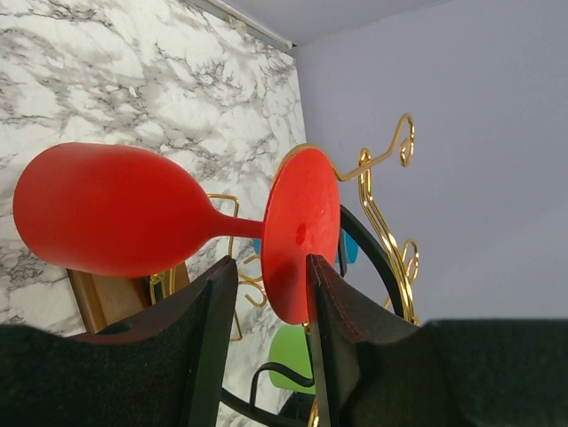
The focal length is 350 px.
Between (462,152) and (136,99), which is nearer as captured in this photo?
(136,99)

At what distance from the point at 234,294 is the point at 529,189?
30.20 inches

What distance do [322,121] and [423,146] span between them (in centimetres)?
25.3

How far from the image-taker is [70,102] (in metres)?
0.34

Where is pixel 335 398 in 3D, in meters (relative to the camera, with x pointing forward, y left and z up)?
(0.074, -0.011, -0.040)

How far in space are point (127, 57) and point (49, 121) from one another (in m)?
0.13

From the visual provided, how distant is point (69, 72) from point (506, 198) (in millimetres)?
784

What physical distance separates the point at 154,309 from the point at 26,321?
10.87 inches

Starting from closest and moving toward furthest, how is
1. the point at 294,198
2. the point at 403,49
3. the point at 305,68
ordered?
the point at 294,198 < the point at 403,49 < the point at 305,68

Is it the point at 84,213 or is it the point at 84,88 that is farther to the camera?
the point at 84,88

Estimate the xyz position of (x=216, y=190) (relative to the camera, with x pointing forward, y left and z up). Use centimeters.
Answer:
(52.9, 10.2, 3.4)

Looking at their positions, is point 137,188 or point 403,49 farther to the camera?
point 403,49

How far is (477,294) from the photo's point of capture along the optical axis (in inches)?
30.69

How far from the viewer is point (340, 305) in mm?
88

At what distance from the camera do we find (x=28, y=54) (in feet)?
1.01

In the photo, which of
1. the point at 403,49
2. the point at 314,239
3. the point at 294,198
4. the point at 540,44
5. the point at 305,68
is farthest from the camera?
the point at 305,68

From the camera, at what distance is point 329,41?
0.84m

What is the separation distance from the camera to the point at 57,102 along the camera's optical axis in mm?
325

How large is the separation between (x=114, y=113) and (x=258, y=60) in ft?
1.23

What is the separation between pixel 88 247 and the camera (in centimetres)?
17.9

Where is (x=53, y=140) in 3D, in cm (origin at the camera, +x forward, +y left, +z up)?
(32.0, 21.1, 6.6)

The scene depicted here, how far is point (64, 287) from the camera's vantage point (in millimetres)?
317

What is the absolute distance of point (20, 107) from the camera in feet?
0.97
